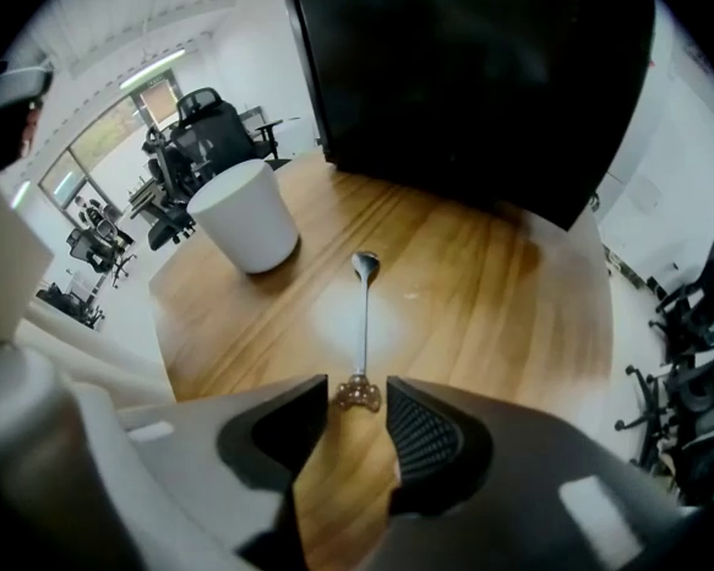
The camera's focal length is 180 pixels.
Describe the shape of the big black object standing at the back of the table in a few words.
Flat-faced and rectangular
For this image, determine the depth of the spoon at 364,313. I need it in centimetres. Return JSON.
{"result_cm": 14.9}
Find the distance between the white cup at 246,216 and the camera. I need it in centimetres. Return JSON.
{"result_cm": 14.0}
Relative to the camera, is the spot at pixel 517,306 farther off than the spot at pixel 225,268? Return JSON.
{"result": false}
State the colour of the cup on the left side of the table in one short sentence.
The cup is white.
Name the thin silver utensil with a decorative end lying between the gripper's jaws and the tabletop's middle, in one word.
Spoon
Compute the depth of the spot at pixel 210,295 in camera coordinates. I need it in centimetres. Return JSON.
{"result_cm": 18.7}
